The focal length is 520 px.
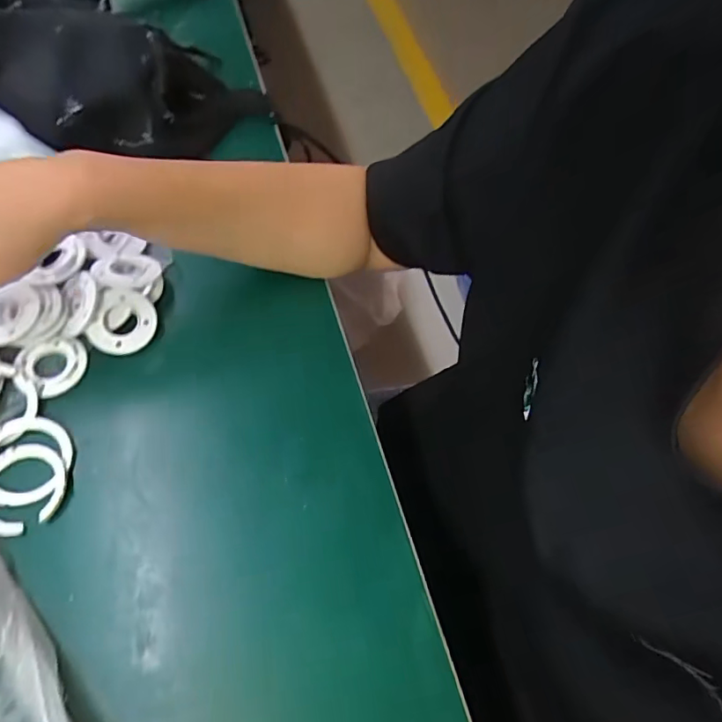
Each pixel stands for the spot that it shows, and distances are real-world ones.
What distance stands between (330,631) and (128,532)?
0.433ft

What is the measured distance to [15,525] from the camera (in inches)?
11.82

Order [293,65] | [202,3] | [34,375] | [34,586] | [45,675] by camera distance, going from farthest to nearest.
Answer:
1. [293,65]
2. [202,3]
3. [34,375]
4. [34,586]
5. [45,675]

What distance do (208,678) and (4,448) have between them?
0.598ft

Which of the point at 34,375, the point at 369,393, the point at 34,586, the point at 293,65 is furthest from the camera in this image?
the point at 369,393

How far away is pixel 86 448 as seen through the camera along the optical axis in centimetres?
32.6

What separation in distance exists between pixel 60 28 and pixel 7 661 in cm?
46.0

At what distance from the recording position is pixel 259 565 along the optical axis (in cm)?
31.9

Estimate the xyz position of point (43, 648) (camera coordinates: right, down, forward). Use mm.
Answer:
(-160, 145, 262)

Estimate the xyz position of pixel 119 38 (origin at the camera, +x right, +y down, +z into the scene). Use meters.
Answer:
(-0.202, -0.269, 0.434)

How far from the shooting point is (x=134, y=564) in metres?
0.296

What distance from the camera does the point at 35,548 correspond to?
29.5 centimetres

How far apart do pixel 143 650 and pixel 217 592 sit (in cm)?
4.6

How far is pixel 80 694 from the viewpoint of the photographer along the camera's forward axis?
0.266 m

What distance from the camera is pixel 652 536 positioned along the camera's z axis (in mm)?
262

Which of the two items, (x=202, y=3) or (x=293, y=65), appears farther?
(x=293, y=65)

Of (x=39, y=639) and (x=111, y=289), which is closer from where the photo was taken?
(x=39, y=639)

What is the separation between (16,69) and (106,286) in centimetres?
26.5

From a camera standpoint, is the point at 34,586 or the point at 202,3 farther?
the point at 202,3

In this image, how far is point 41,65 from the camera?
1.481 feet

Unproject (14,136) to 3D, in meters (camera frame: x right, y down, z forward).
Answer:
(-0.257, -0.167, 0.387)

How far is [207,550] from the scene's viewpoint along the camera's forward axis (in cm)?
31.4

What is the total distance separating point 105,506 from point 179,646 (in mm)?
90
